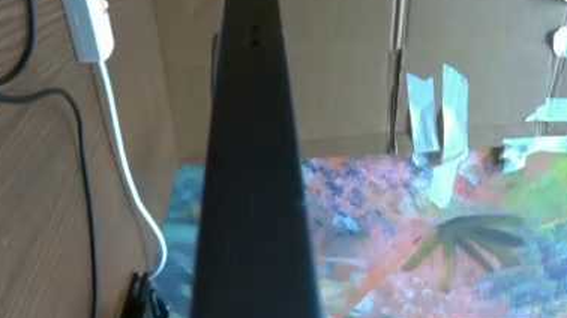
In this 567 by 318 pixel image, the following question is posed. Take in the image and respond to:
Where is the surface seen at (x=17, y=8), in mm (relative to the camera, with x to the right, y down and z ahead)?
(-206, -117, 368)

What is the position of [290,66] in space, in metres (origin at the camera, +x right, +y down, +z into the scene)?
(0.011, -0.175, 0.938)

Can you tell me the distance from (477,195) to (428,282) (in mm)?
269

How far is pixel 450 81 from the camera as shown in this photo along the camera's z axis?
3.216ft

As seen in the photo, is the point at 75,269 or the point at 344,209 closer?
the point at 75,269

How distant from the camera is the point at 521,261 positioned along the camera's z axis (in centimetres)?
123.5

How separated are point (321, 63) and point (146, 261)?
0.494m

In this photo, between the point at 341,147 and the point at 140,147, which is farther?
the point at 341,147

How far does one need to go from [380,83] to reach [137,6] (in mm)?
477

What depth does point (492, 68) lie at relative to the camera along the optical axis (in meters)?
0.974

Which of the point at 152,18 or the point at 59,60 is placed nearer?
the point at 59,60

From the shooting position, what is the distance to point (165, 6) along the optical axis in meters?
0.863

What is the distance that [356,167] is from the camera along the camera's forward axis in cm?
106.9

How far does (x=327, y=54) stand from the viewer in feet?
3.060

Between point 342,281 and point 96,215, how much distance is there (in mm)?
840

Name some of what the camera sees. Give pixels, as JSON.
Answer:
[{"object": "phone", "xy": [254, 206]}]

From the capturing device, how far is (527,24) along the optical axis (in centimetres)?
93.8

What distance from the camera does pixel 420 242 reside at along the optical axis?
1.182m
